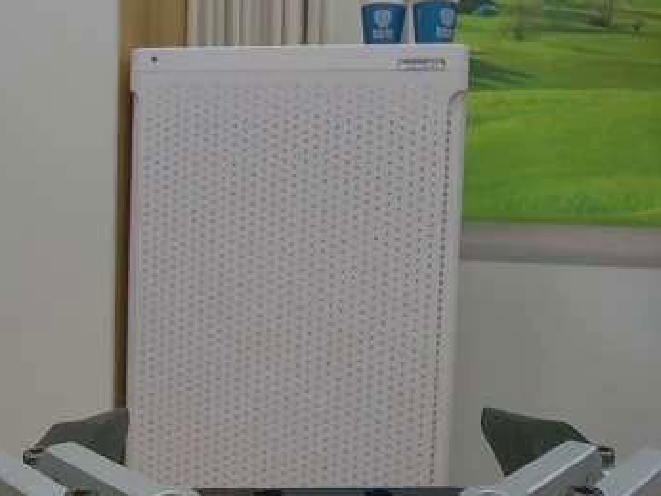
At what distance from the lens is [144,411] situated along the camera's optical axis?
1267mm

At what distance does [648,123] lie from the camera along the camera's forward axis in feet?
5.214

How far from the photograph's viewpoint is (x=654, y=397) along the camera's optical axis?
5.307 ft

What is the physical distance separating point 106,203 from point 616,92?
1.051m

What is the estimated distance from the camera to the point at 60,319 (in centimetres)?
126.7

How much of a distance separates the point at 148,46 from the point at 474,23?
698 millimetres

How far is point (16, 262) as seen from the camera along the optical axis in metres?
1.270

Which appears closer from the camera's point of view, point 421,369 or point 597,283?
point 421,369

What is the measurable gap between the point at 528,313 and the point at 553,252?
5.50 inches

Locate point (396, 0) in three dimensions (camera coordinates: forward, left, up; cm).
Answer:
(129.0, -10.9, 41.9)

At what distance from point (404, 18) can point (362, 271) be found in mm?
448

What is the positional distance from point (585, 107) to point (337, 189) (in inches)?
27.03

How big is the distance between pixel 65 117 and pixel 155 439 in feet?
1.874

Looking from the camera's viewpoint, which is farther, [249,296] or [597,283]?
[597,283]

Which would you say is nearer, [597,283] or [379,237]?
[379,237]

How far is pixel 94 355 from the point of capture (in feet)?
4.147

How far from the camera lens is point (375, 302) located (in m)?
1.200

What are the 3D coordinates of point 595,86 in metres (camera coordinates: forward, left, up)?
(1.599, -0.541, 0.332)

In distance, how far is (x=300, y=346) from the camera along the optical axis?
1.221 meters

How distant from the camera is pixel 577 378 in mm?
1637

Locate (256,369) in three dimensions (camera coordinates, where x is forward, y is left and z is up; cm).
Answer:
(123.4, 12.3, -20.0)
